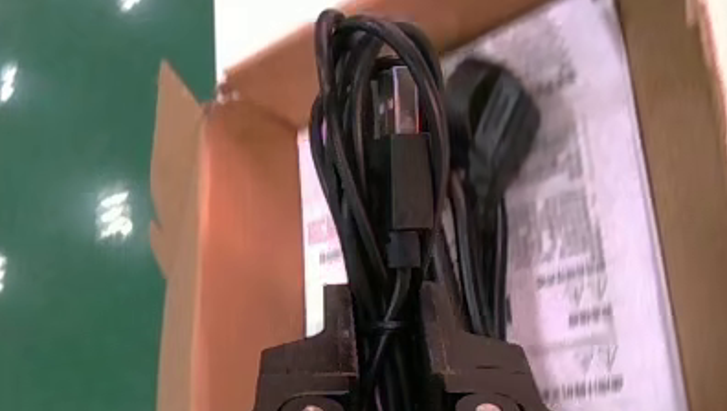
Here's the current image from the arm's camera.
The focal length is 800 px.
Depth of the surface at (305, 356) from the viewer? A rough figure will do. 0.14 m.
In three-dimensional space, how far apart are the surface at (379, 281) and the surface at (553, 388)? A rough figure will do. 0.11 m.
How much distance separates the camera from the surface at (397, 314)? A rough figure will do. 0.15 m.
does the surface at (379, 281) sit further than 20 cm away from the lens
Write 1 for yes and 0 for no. 0
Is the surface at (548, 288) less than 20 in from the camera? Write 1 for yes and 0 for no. 1
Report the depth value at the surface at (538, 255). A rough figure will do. 0.25 m.
